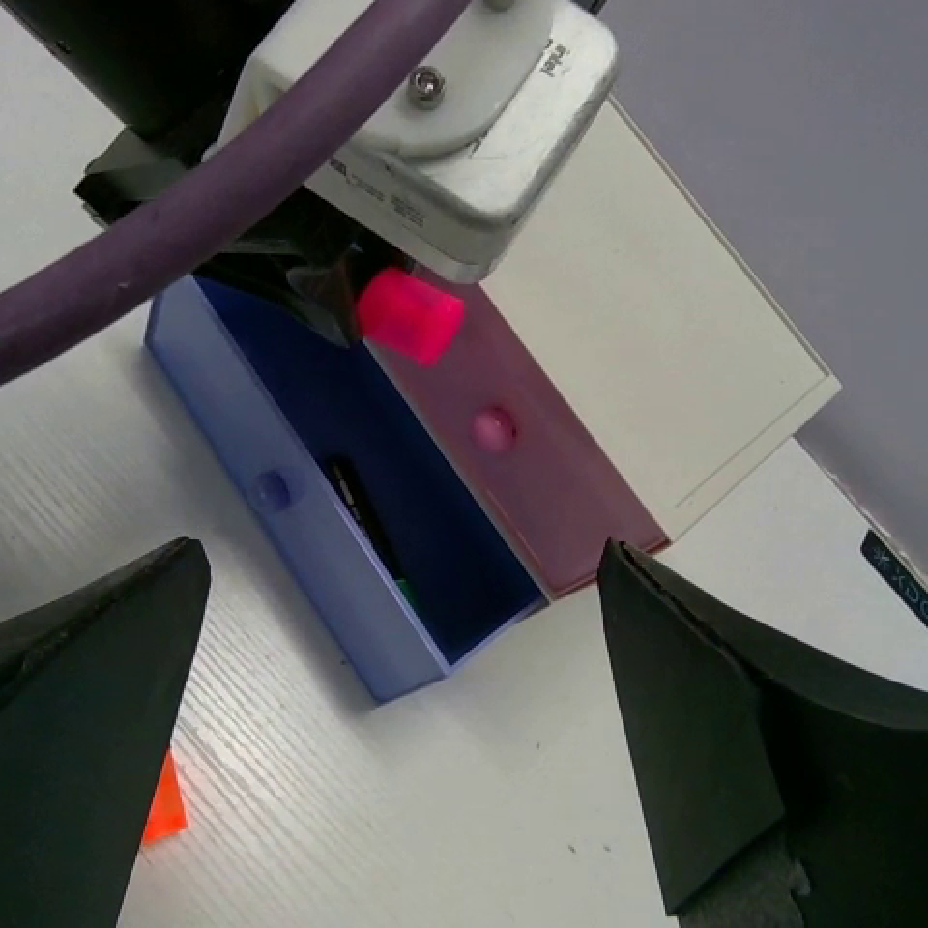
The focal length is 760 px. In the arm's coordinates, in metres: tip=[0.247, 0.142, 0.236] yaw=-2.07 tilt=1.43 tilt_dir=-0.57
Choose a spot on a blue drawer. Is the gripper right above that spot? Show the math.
Blue drawer: pixel (314, 414)
Where the gripper would land: (194, 748)
Gap right in the picture ≈ 0.035 m
Gap up in the picture ≈ 0.180 m
Picture right, in the arm's axes = (cos(yaw), sin(yaw)) = (cos(-2.07), sin(-2.07)) = (-0.479, -0.878)
Picture up, in the arm's axes = (-sin(yaw), cos(yaw)) = (0.878, -0.479)
Move = gap right × picture right + gap up × picture up = 0.035 × (-0.479, -0.878) + 0.180 × (0.878, -0.479) = (0.141, -0.117) m
Goal = tip + move = (0.247, 0.142) + (0.141, -0.117) = (0.388, 0.025) m
Distance to move = √(0.141² + (-0.117)²) = 0.183 m
Lined up (within 0.02 m)? 0.183 ≥ 0.02, so no
